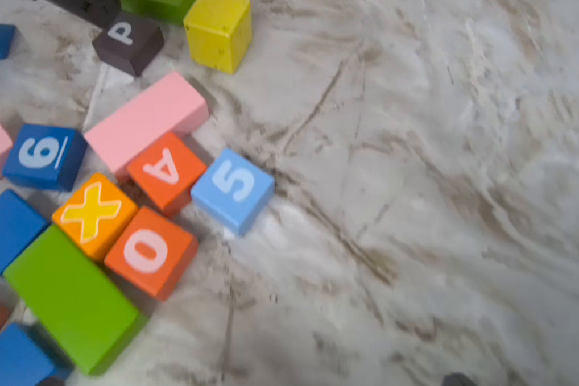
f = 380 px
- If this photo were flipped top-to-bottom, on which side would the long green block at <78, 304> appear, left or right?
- left
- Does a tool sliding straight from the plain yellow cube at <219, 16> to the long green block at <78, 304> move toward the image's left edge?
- yes
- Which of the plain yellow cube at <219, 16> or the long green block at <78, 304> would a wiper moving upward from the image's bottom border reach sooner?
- the long green block
